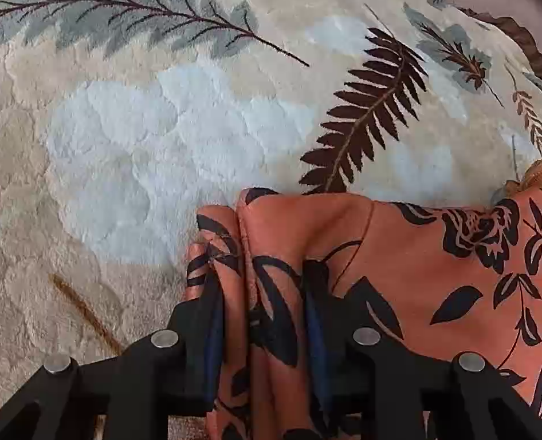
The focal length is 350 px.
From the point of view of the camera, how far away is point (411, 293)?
0.123 metres

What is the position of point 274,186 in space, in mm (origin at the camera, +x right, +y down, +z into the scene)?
(2, -14, 154)

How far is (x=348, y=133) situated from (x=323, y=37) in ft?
0.246

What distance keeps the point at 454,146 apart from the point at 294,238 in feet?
0.639

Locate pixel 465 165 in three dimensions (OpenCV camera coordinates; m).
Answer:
(0.148, -0.038, 0.236)

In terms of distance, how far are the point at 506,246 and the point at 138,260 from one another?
165 millimetres

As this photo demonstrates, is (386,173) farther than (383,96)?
No

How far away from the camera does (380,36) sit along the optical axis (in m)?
0.240

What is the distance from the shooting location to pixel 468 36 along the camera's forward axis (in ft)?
1.153

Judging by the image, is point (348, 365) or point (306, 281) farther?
point (306, 281)

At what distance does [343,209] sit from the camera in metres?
0.123

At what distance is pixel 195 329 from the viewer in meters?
0.084

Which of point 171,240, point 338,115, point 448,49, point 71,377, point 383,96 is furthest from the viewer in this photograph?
point 448,49

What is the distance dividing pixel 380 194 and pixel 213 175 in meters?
0.093

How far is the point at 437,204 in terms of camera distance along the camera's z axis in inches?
8.12

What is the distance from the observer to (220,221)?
110mm

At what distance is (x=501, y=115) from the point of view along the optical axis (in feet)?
1.016
